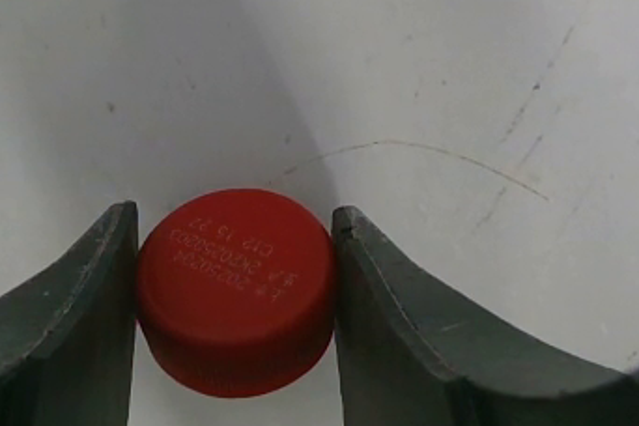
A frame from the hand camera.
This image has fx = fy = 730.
- What's the grasp width for the red cap at [236, 290] (centimetres)?
- 3.5 centimeters
- In this picture, how far from the camera is the red cap at [236, 290] (centimetres)?
- 13.0 centimeters
